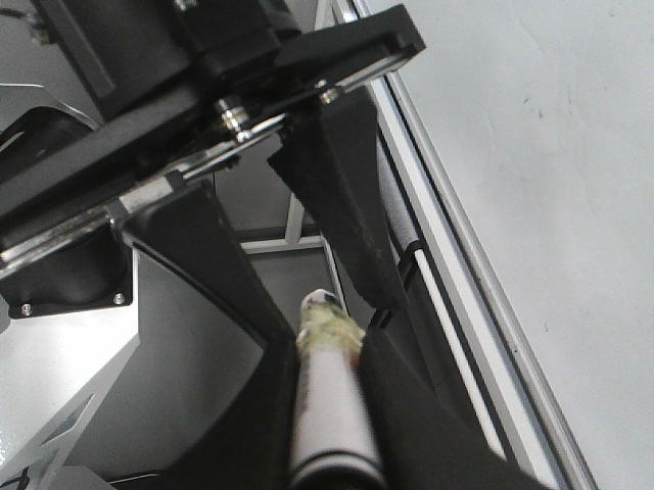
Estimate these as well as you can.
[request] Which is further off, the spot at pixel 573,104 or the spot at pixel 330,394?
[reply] Checking the spot at pixel 573,104 against the spot at pixel 330,394, the farther from the camera turns out to be the spot at pixel 573,104.
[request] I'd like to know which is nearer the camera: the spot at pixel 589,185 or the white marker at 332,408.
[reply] Of the spot at pixel 589,185 and the white marker at 332,408, the shallower in depth is the white marker at 332,408.
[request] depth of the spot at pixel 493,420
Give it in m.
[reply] The depth of the spot at pixel 493,420 is 0.424 m.
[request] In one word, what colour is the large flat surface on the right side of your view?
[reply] White
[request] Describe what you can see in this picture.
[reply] A black two-fingered gripper has a slim white object, like a marker, between its fingertips, with a large white panel edged by metal-looking rails on the right and grey surfaces behind.
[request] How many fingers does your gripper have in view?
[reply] Two fingers
